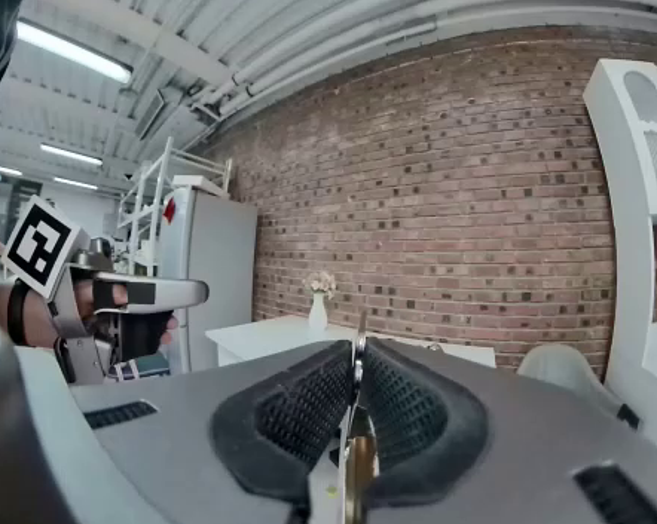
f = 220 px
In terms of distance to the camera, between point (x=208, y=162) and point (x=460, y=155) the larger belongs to point (x=208, y=162).
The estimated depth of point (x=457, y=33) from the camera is 877 millimeters.
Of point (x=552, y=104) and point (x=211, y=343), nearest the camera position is point (x=552, y=104).
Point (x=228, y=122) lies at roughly 2376 millimeters from the camera.
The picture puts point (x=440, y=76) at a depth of 982 millimeters.
